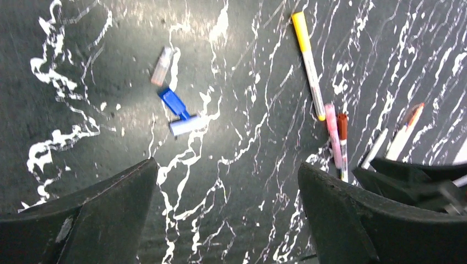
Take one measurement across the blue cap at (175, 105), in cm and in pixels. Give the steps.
Real size ≈ 3.6 cm
Opposite edges: (163, 91), (187, 119)
Apparent size = sqrt((187 - 163)^2 + (119 - 91)^2) = 37 px
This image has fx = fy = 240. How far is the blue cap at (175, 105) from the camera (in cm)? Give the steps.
Distance = focal length * real size / apparent size = 240 * 3.6 / 37 = 23.4 cm
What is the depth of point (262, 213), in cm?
35.0
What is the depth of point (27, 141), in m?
0.187
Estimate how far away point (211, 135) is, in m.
0.261
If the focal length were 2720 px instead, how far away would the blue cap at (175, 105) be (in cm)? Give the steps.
Distance = focal length * real size / apparent size = 2720 * 3.6 / 37 = 264.6 cm
